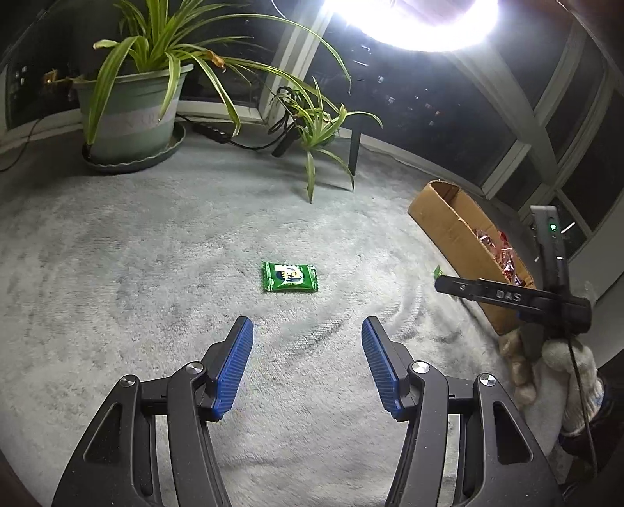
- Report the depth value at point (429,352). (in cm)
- 20.0 cm
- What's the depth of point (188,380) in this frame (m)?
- 0.066 m
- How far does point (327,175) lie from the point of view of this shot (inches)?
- 13.3 in
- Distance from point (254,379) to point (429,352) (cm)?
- 16.6 cm
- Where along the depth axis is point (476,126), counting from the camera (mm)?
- 522 mm
